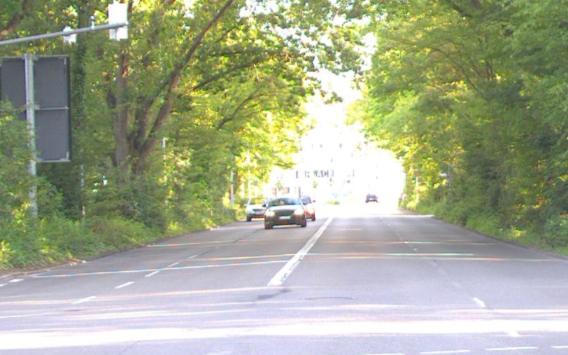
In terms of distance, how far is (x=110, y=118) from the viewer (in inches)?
3113

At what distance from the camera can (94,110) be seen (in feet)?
258

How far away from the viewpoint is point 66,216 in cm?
6238

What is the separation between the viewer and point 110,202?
76.2m

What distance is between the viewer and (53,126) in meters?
64.2

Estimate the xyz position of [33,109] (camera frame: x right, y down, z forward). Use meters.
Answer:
(-6.71, -1.81, 64.78)

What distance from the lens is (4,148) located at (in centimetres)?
6226

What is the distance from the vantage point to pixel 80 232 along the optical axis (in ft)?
218

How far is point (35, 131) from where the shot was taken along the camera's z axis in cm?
6349

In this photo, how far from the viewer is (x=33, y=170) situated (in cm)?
6148
